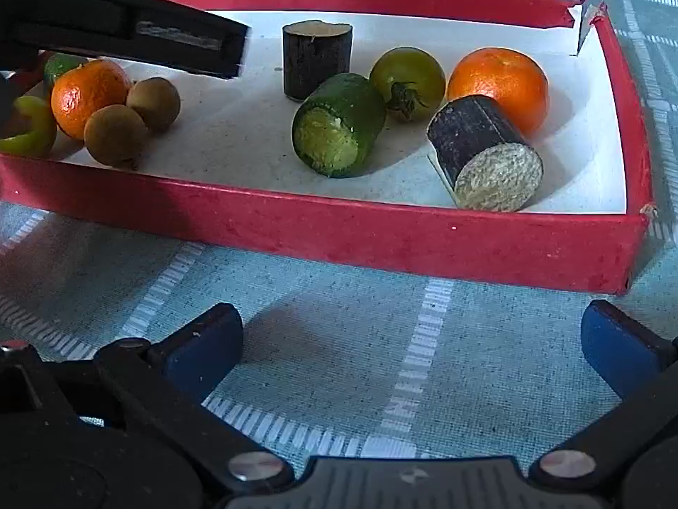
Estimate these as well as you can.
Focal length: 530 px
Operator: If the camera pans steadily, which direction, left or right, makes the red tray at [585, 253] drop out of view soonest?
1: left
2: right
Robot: 1: left
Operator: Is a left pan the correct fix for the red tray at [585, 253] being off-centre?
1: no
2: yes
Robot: 1: no
